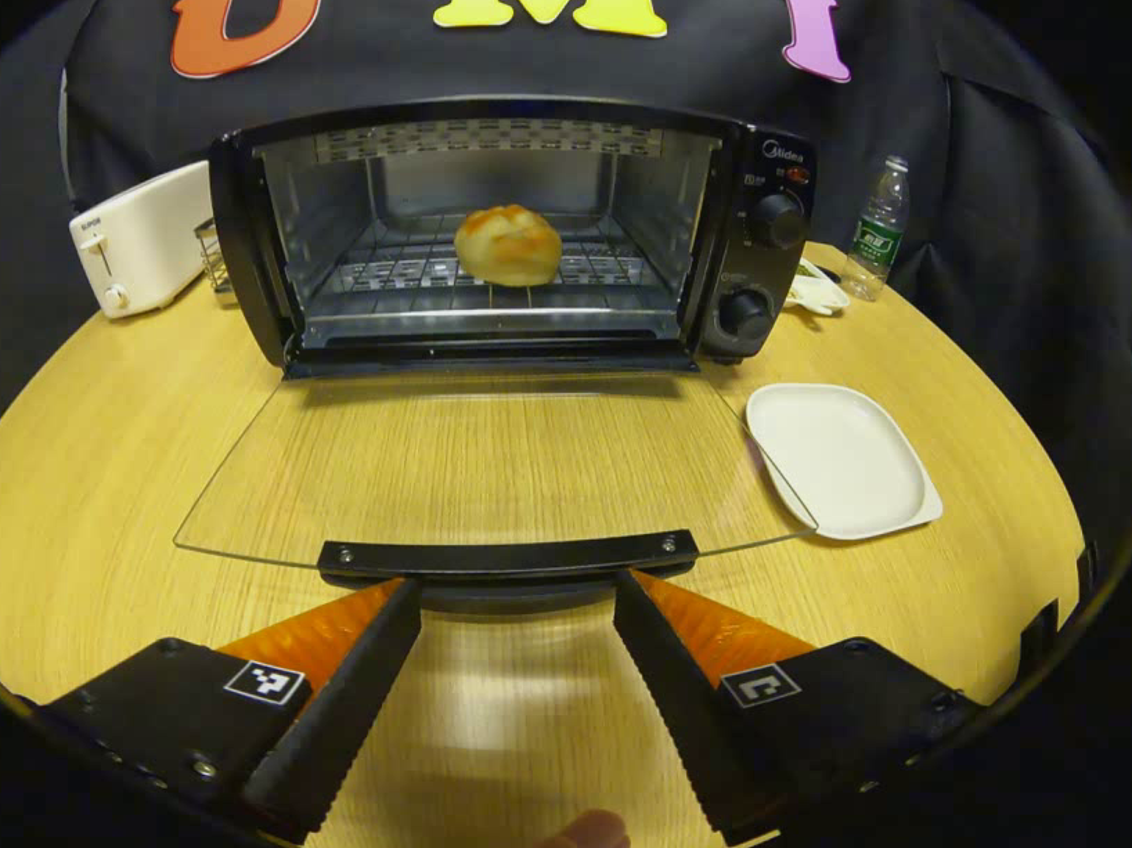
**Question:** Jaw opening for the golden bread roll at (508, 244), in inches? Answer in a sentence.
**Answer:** The width across the golden bread roll at (508, 244) works out to 2.6 inches.

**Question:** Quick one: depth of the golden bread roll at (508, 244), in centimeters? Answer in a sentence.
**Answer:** The camera is separated from the golden bread roll at (508, 244) by 24.6 centimeters.

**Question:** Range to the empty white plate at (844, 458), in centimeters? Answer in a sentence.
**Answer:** The empty white plate at (844, 458) lies at roughly 22.3 centimeters from the camera.

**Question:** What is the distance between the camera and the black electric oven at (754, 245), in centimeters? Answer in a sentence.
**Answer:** The range from the camera to the black electric oven at (754, 245) is 20.6 centimeters.

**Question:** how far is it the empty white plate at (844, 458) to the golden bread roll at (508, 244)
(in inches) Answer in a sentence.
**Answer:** The Euclidean distance from the empty white plate at (844, 458) to the golden bread roll at (508, 244) measures 10.1 inches.

